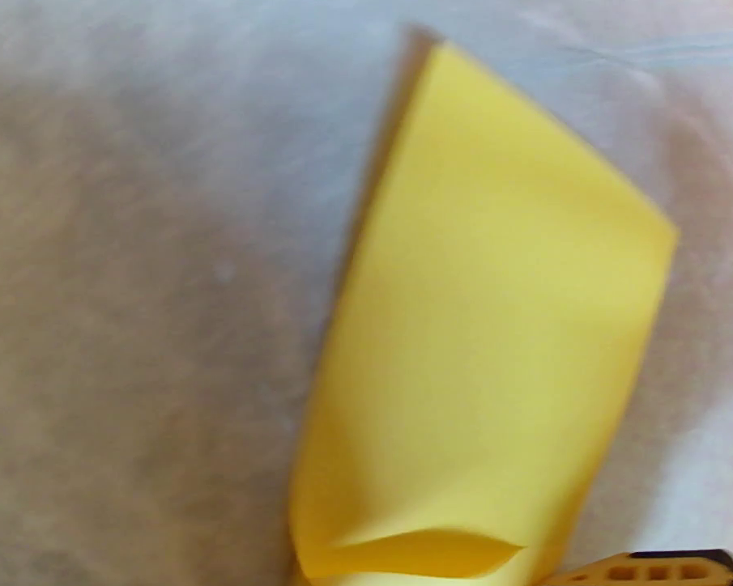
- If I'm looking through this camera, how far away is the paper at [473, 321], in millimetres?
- 111 millimetres
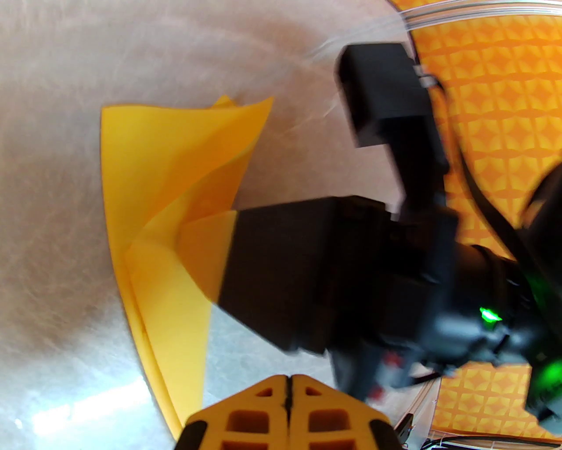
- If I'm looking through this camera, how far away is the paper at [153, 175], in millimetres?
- 123 millimetres
